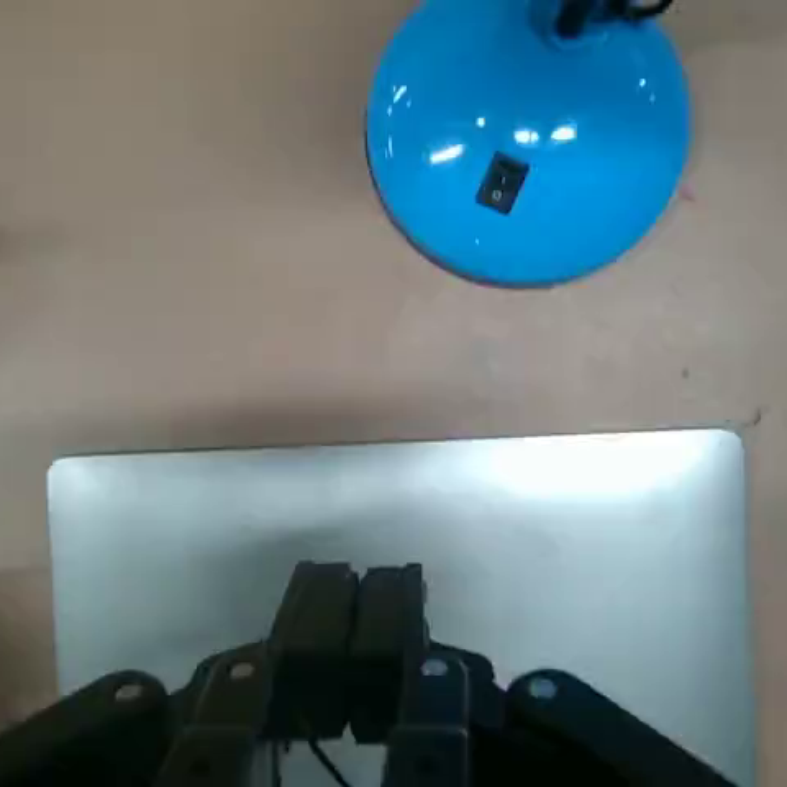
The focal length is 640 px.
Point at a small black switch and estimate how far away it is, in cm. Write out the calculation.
Position in the image: (504, 179)
Edges: (491, 207), (513, 159)
Apparent span = √((513 − 491)² + (207 − 159)²) = 53 px
Real span ≈ 1.9 cm
Depth = focal length × real span / apparent span = 640 × 1.9 / 53 = 22.9 cm
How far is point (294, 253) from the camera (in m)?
0.285
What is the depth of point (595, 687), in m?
0.277
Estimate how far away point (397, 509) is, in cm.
27.8
